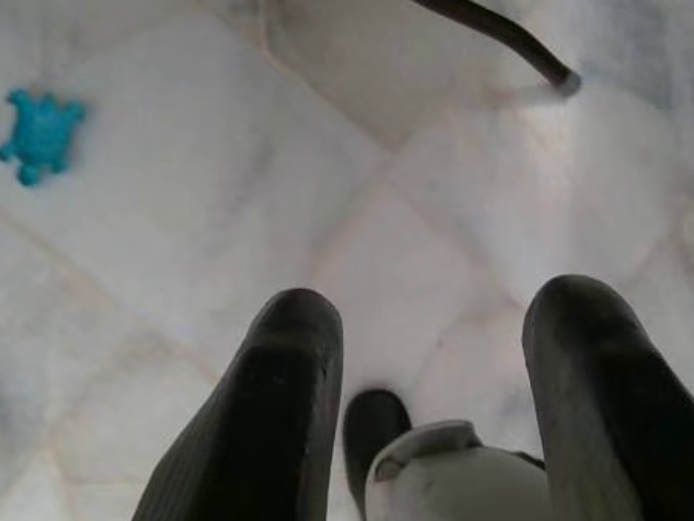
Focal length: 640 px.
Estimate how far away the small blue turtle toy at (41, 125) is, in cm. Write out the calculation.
Real size ≈ 9.1 cm
Edge pixels: (30, 185), (48, 93)
Size in pixels = √((48 − 30)² + (185 − 93)²) = 94 px
Distance from the camera = focal length × real size ÷ size in pixels = 640 × 9.1 ÷ 94 = 62.0 cm
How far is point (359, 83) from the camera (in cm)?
67.5
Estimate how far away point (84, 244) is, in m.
0.629
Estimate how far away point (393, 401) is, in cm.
65.1
